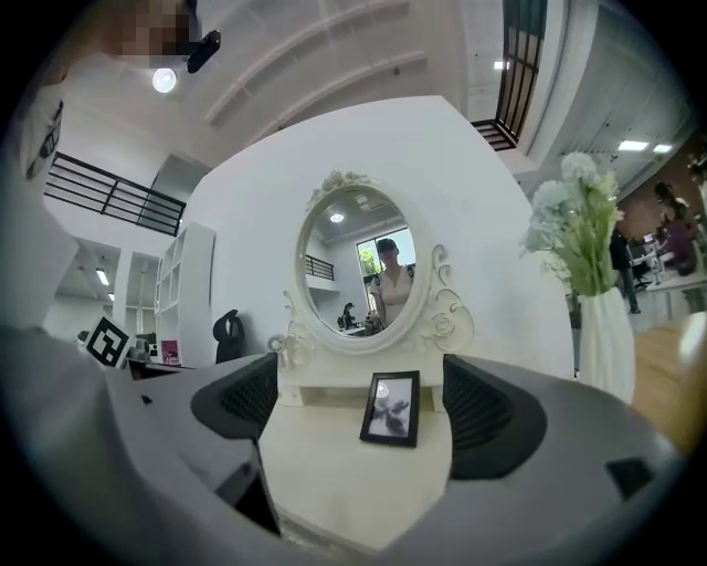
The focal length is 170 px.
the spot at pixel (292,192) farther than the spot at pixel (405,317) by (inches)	12
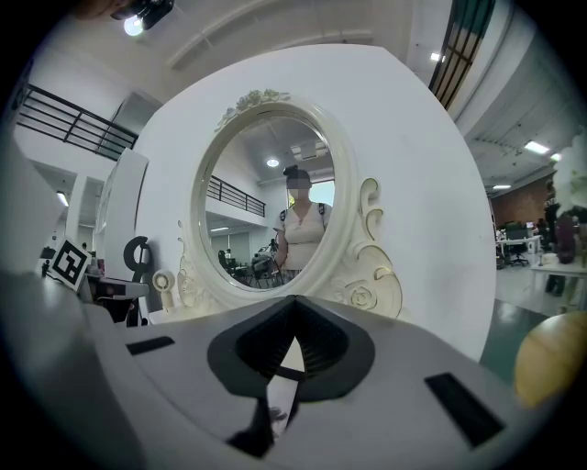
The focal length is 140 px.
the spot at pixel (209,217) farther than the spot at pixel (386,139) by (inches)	6
